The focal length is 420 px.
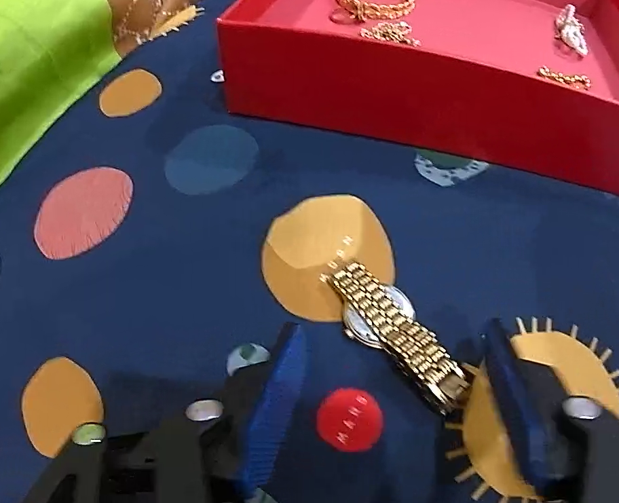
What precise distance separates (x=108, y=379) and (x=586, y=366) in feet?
0.529

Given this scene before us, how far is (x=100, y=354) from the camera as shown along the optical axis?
12.6 cm

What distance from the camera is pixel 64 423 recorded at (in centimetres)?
11.3

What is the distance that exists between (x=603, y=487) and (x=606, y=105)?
13.7cm

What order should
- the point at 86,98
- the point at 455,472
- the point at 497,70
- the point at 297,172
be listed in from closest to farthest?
1. the point at 455,472
2. the point at 497,70
3. the point at 297,172
4. the point at 86,98

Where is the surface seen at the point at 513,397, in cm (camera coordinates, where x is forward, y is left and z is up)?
(8.0, -4.4, -3.3)

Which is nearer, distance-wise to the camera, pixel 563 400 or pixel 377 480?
pixel 563 400

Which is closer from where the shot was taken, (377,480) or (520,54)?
(377,480)

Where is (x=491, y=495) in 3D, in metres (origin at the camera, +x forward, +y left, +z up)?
(0.100, -0.050, -0.074)

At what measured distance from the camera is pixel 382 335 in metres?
0.124

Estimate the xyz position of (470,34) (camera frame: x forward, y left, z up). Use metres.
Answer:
(0.231, -0.100, 0.142)

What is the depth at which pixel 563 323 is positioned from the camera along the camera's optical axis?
5.01 inches

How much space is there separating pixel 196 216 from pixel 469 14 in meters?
0.237

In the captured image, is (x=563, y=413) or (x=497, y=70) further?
(x=497, y=70)

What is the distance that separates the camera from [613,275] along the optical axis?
0.444 feet

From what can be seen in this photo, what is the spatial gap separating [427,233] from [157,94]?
15.3 cm

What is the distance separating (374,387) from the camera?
12.1 cm

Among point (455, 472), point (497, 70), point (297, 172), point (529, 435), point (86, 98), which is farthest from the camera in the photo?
point (86, 98)

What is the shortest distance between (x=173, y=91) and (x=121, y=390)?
149 millimetres

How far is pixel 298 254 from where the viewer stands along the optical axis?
0.477 ft

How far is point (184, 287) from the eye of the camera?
0.139 m

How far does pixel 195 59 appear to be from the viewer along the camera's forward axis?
21.5 cm

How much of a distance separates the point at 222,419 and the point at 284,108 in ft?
0.441
